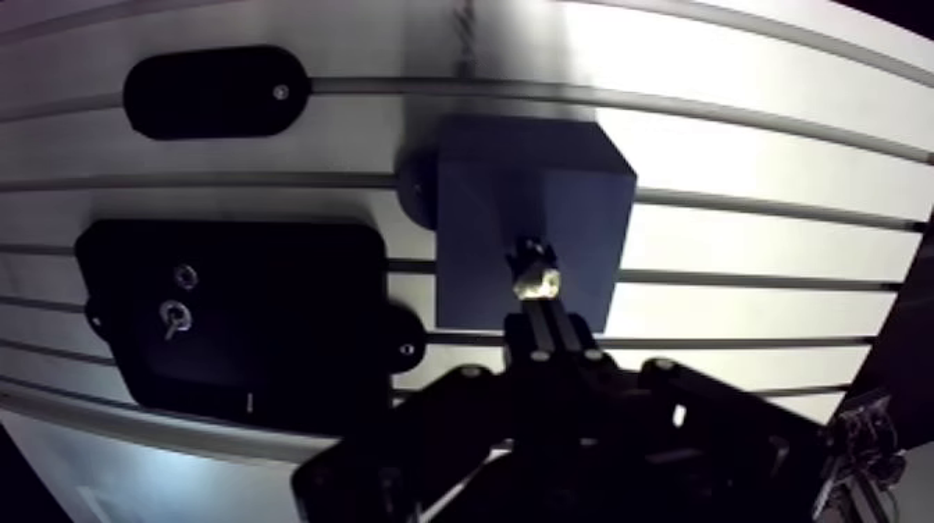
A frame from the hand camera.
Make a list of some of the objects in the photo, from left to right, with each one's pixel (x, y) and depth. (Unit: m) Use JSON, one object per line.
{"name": "black oval plate", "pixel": [256, 91], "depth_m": 0.234}
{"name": "black box with key", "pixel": [291, 326], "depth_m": 0.312}
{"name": "dark blue box", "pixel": [566, 185], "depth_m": 0.190}

